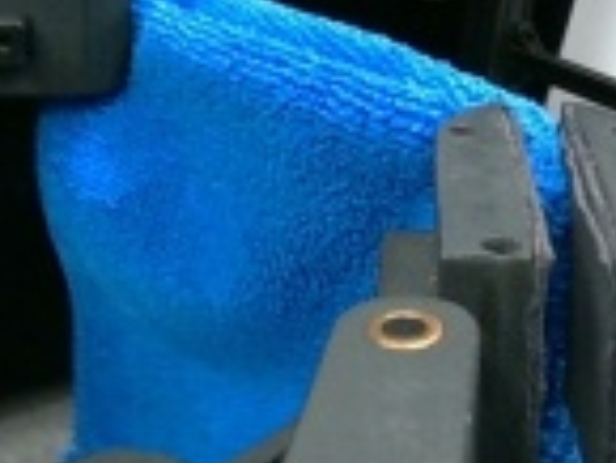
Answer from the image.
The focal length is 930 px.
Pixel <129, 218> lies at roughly 8 in from the camera.
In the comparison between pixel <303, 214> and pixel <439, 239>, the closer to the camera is pixel <439, 239>.
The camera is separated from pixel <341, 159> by 6 in.
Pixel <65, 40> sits 7 in from the camera.
